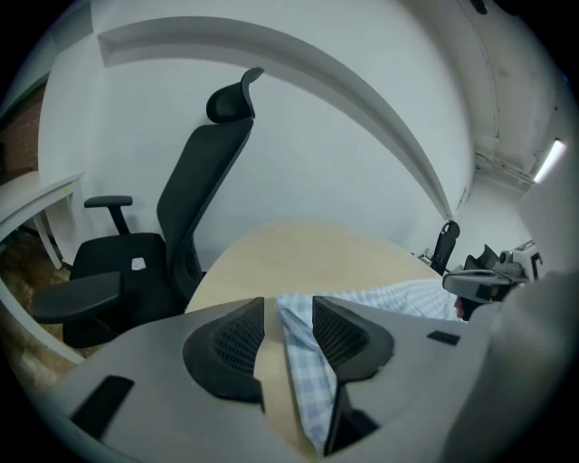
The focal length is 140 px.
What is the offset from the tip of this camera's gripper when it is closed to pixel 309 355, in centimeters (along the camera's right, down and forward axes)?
(1.3, 8.0, 0.5)

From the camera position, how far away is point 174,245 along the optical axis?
301mm

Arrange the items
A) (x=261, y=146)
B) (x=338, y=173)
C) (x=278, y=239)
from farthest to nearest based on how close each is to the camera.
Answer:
(x=338, y=173)
(x=261, y=146)
(x=278, y=239)

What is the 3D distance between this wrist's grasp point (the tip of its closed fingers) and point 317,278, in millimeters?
136

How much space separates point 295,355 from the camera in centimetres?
11.2

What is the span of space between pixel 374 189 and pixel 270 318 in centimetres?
118.7

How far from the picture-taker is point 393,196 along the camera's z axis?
3.650ft

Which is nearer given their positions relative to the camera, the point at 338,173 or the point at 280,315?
the point at 280,315

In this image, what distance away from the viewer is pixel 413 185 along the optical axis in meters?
1.153

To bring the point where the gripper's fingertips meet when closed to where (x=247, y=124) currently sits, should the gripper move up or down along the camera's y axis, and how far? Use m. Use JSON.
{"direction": "up", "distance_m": 0.277}

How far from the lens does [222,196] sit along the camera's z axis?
26.54 inches

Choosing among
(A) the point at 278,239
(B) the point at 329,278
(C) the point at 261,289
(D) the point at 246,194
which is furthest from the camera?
(D) the point at 246,194

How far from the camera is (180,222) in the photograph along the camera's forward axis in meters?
0.291

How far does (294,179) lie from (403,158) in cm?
106.3

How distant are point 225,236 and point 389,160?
52.77 inches

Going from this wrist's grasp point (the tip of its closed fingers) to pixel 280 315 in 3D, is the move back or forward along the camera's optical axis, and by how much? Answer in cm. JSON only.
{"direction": "forward", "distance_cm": 4.0}

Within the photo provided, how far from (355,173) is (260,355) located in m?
1.038

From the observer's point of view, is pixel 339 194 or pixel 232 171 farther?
pixel 339 194

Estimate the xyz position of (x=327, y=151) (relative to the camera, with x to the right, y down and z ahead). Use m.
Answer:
(0.217, -0.465, 0.728)

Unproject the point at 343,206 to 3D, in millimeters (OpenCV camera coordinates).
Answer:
(393, -176, 968)

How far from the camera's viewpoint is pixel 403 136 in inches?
29.44

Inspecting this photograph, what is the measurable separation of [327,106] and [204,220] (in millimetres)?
939

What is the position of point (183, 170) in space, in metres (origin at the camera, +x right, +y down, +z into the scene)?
(-0.363, -0.204, 0.376)

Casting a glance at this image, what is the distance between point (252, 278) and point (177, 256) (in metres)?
0.269

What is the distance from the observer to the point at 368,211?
1086 millimetres

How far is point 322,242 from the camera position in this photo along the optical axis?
0.372m

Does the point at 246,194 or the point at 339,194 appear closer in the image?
the point at 246,194
